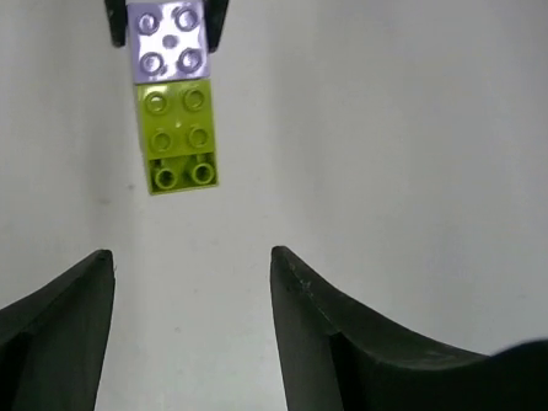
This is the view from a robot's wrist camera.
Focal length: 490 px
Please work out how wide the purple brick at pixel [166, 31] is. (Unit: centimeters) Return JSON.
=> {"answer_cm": 3.1}
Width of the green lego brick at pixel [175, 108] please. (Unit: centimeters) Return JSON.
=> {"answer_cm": 3.1}
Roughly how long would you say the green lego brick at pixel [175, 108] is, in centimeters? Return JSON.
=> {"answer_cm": 4.6}
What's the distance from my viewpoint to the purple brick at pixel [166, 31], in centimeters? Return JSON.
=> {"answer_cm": 19.8}
